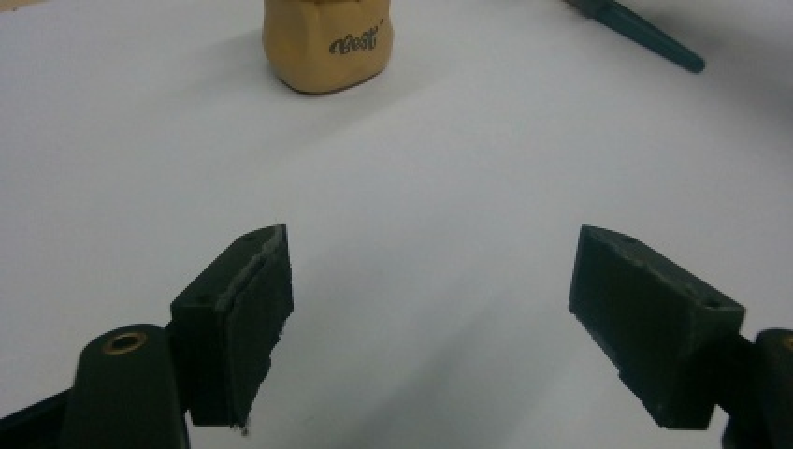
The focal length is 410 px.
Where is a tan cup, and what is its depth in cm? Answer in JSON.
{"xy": [328, 42], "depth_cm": 23.7}
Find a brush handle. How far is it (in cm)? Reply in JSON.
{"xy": [644, 38], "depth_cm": 32.9}
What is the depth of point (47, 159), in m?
0.221
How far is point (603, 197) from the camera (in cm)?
23.3
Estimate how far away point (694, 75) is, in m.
0.315
